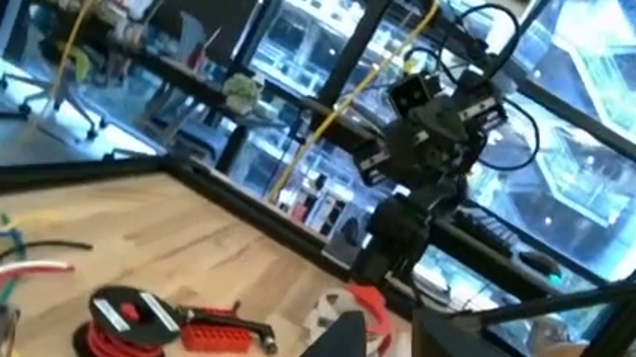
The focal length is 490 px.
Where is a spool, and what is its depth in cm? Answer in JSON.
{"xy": [128, 332], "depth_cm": 33.1}
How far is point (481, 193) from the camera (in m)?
3.546
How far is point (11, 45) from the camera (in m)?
3.230
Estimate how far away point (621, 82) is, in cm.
317.4
